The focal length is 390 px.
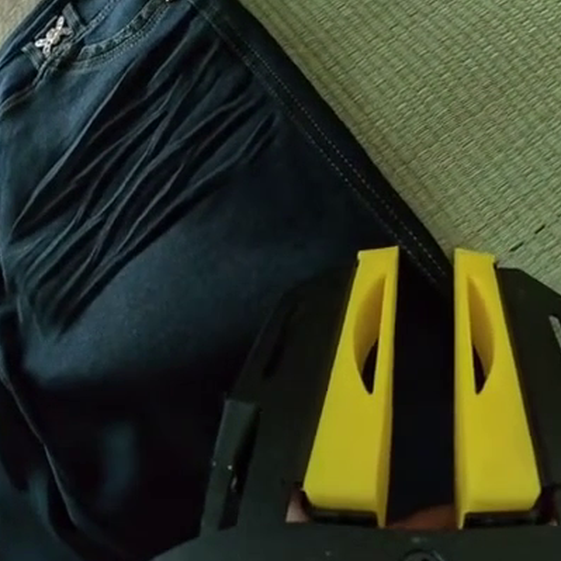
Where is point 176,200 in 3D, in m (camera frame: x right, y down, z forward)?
(-0.079, -0.057, 0.292)

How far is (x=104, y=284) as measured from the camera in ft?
1.016

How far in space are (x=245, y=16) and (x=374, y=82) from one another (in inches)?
4.97

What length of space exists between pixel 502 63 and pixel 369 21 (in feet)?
0.348

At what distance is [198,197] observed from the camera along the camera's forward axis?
285 mm

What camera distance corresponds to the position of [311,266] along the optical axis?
9.67 inches

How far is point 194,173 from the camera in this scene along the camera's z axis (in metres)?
0.289

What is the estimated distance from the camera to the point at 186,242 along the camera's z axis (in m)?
0.284

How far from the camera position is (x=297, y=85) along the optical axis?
26.2 cm

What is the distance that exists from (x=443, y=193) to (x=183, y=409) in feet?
0.756

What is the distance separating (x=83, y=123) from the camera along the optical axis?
340 mm

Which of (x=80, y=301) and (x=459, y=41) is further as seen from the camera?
(x=80, y=301)

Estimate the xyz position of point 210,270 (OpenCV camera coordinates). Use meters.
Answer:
(-0.048, -0.006, 0.273)

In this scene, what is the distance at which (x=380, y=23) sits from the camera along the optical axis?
25.0 cm

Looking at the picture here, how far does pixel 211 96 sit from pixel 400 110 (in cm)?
14.4

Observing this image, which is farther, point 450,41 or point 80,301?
point 80,301

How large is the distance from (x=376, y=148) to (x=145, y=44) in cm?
23.9

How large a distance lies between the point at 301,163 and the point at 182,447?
21.5 cm

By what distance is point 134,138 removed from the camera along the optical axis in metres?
0.314

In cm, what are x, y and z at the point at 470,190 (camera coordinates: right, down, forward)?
(11.5, -5.7, 21.9)
